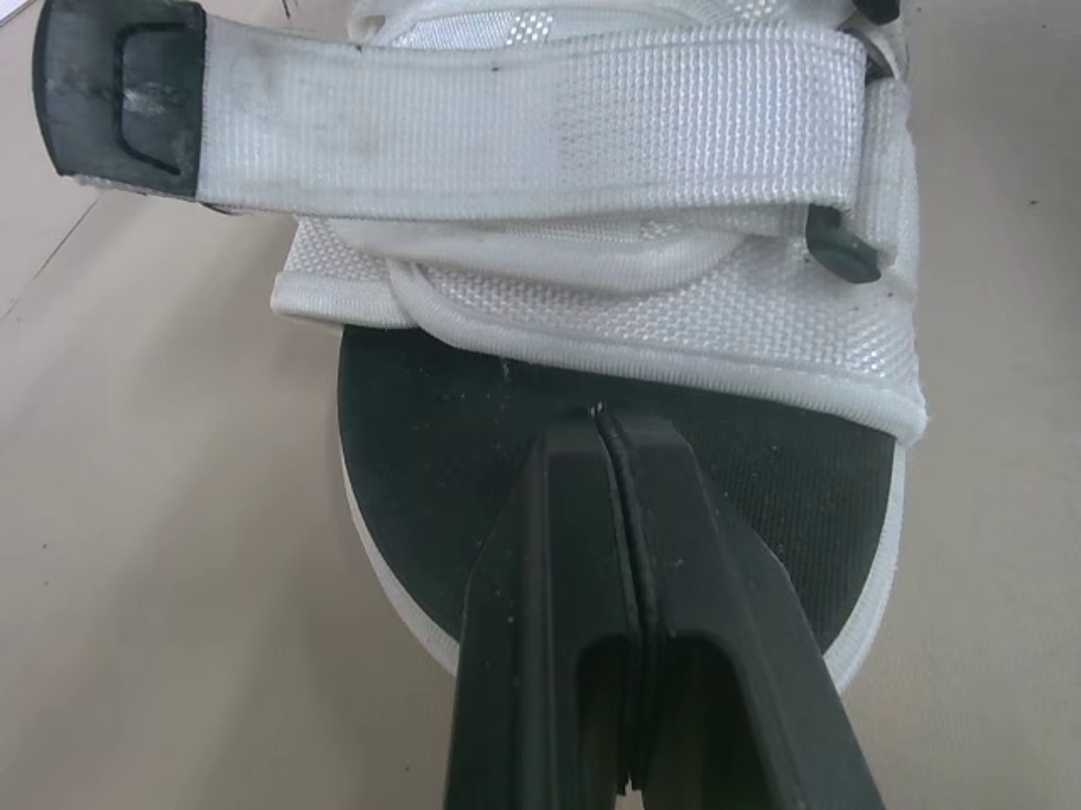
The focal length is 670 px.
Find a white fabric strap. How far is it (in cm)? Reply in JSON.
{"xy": [718, 117], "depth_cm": 8.9}
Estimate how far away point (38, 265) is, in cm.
21.3
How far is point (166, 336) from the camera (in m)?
0.174
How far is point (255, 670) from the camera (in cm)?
11.0
